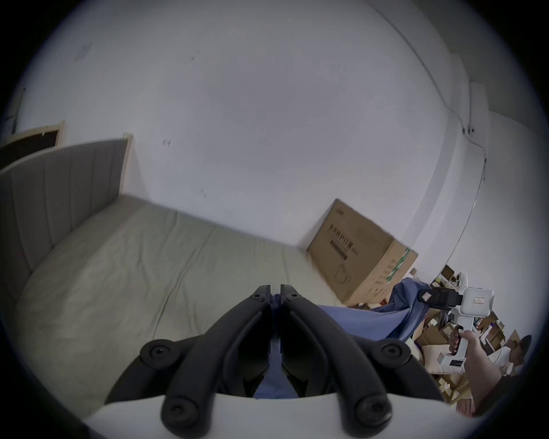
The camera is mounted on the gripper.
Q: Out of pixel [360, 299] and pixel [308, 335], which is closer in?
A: Pixel [308, 335].
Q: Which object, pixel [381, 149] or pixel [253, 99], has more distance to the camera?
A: Pixel [381, 149].
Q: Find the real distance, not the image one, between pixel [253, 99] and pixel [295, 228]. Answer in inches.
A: 37.5 in.
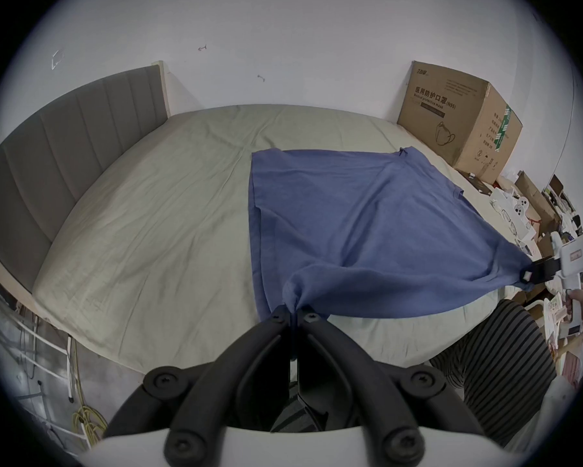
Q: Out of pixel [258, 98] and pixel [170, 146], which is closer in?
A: Pixel [170, 146].
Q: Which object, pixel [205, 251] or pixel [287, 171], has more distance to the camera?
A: Pixel [287, 171].
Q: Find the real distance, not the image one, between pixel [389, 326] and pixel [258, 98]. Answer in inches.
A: 46.3 in.
